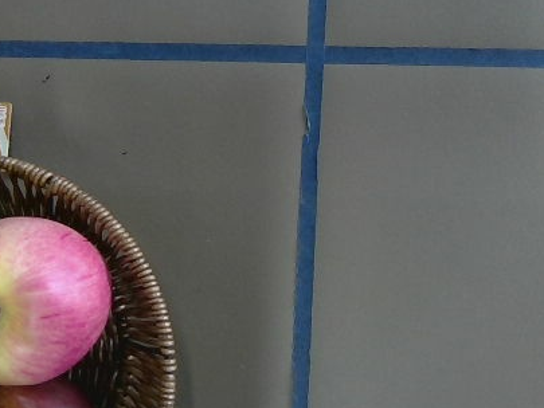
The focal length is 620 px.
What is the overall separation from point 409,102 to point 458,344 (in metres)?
0.139

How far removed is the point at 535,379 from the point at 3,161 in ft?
1.023

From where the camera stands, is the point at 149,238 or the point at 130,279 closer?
the point at 130,279

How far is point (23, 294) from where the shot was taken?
0.940ft

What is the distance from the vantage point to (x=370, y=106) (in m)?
0.350

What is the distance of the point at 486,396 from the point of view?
0.347m

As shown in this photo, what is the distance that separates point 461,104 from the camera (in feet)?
1.130

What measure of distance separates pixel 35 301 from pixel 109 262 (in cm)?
5.8

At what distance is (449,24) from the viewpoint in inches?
13.54

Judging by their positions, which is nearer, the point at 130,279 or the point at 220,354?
the point at 130,279

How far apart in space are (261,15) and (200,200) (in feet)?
0.369

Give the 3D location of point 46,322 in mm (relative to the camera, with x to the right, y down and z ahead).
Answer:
(-104, 55, 289)

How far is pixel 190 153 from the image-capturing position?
36.3 cm

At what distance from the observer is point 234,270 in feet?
1.186

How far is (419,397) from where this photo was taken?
351 millimetres

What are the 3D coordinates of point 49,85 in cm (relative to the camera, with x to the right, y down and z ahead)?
(-13.3, -7.1, 37.2)

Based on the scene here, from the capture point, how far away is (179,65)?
0.363m

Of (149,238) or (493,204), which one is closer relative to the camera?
(493,204)

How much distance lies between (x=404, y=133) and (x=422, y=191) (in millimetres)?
34

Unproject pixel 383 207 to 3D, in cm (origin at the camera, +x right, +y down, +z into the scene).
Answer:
(6.3, 0.2, 35.1)

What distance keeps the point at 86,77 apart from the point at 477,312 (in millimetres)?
264
